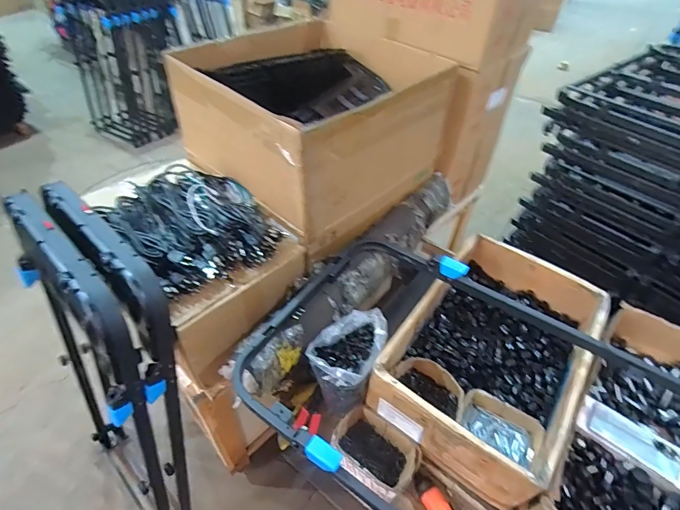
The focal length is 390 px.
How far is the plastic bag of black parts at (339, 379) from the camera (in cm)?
86.4
